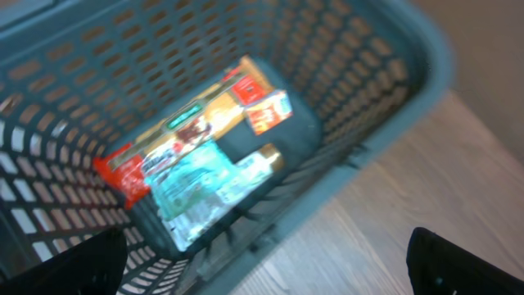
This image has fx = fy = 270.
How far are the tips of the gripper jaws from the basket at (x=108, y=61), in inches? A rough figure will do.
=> 13
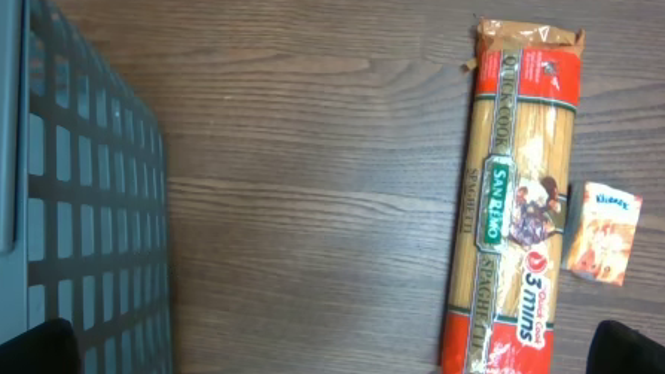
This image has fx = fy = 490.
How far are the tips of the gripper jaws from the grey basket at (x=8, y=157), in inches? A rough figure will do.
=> 5
